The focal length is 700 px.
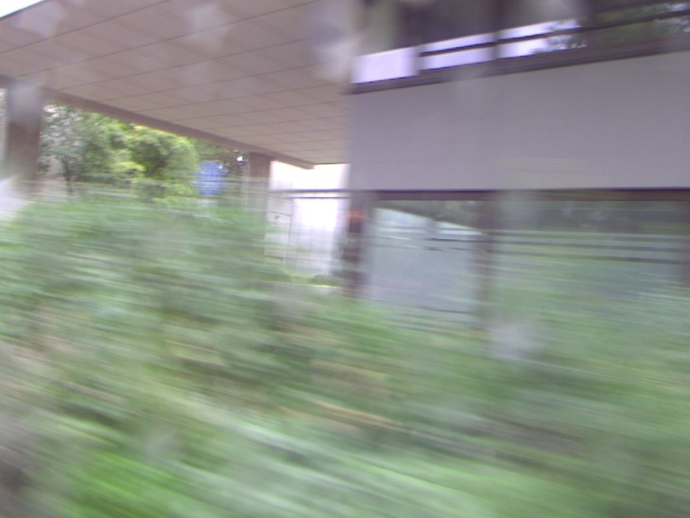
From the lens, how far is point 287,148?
25463mm

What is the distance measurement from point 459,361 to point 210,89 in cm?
1583

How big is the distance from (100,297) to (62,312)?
39 cm

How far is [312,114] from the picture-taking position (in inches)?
765

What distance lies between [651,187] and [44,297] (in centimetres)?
667

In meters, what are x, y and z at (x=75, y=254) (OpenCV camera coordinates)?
(-1.66, -0.03, 4.23)

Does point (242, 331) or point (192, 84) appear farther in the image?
point (192, 84)

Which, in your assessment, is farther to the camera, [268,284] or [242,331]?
[268,284]

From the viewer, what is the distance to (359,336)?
2.99m

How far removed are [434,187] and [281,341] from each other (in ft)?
19.8

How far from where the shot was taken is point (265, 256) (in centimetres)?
384

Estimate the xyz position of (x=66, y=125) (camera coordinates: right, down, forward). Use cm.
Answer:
(-1080, -498, 2659)

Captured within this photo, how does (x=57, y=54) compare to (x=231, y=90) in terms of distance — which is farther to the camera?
(x=231, y=90)

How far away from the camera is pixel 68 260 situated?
380 centimetres

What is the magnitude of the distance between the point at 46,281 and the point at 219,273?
98cm

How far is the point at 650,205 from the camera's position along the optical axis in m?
9.09

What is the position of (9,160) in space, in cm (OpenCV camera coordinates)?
(-914, -256, 1867)

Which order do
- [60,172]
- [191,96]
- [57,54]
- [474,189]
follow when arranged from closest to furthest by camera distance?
[474,189] → [57,54] → [191,96] → [60,172]

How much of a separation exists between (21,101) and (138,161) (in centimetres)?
1178

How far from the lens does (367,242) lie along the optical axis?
34.2 feet

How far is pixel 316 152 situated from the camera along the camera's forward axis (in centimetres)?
2573

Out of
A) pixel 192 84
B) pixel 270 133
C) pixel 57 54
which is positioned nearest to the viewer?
pixel 57 54

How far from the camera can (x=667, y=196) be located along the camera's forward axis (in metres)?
7.84
